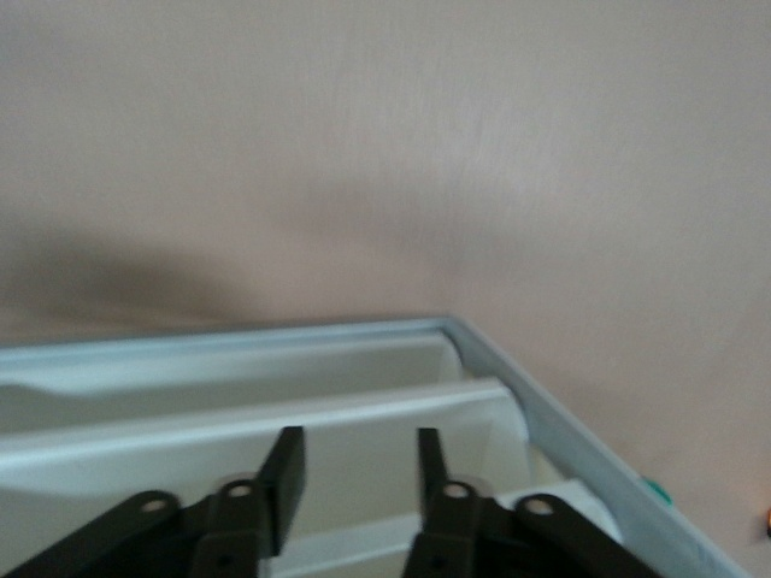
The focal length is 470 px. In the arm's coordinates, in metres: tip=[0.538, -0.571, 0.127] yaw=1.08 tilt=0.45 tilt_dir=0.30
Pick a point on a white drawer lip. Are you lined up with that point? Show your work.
White drawer lip: at (301, 416)
Where the gripper would land: (300, 321)
Offset right in the picture: about -0.013 m
Offset up in the picture: about -0.008 m
Picture right, in the arm's axes = (cos(yaw), sin(yaw)) = (cos(1.08), sin(1.08)) = (0.471, 0.882)
Picture up, in the arm's axes = (-sin(yaw), cos(yaw)) = (-0.882, 0.471)
Move = offset right * picture right + offset up * picture up = -0.013 * (0.471, 0.882) + (-0.008) * (-0.882, 0.471) = (0.001, -0.015) m
New position = tip + move = (0.538, -0.571) + (0.001, -0.015) = (0.539, -0.586) m
Distance to move = sqrt(0.001^2 + (-0.015)^2) = 0.015 m
Lined up (within 0.02 m)? 0.015 < 0.02, so yes
